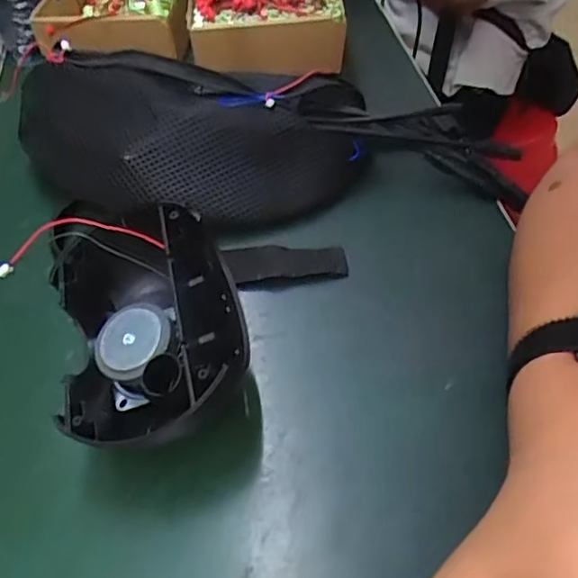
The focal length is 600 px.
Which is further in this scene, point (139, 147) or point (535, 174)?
point (535, 174)

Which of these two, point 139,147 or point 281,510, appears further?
point 139,147

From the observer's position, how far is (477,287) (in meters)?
0.396

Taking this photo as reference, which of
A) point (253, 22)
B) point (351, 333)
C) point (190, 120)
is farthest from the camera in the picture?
point (253, 22)

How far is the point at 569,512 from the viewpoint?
0.200 meters

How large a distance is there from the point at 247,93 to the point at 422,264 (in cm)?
17.3

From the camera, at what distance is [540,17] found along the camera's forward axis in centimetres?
75.2

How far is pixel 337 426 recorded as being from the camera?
0.334 m

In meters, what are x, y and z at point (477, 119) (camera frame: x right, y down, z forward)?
(0.269, -0.242, 0.854)

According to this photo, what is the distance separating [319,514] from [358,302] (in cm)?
14.0

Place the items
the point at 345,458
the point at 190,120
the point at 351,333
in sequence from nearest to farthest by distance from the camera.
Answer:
the point at 345,458
the point at 351,333
the point at 190,120

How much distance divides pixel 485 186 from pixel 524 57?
19.11 inches

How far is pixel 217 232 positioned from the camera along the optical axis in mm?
419

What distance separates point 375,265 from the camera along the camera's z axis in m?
0.410

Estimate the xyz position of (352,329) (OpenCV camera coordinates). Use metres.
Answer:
(0.040, 0.025, 0.376)

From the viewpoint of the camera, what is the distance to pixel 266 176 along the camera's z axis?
0.428 meters

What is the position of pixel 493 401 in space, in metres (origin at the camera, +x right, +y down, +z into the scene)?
(0.116, 0.064, 0.341)

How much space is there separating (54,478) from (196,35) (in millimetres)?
384

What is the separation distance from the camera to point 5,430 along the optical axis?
1.126 ft

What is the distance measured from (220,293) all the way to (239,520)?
125 mm

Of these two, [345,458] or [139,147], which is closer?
[345,458]

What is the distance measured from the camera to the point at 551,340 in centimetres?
27.3
